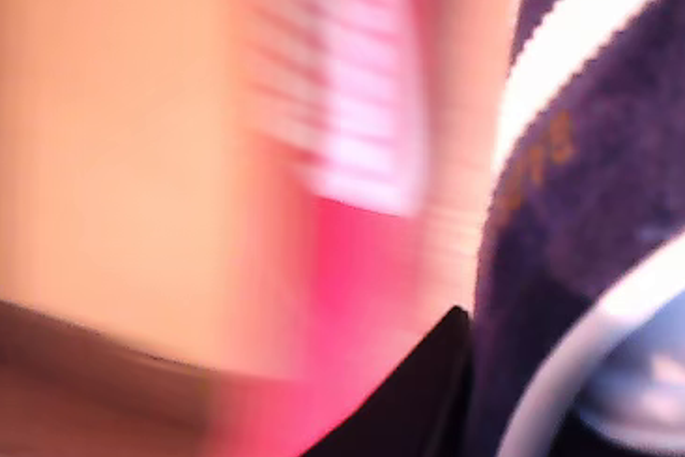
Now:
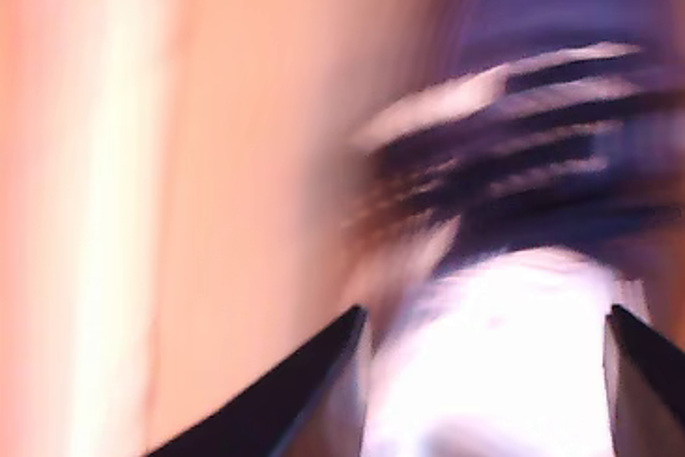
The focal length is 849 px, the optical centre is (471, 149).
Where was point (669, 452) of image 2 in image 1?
on the gripper
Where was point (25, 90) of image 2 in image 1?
out of view
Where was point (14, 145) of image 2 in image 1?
out of view
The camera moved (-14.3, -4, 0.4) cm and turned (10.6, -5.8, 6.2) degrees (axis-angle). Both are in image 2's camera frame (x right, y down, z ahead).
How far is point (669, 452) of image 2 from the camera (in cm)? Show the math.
Match in image 1: it moves with the camera, so can't triangulate
Estimated depth ≈ 10.0 cm
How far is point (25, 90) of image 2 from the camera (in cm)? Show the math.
Match in image 1: out of view, so can't triangulate
Estimated depth ≈ 49.8 cm
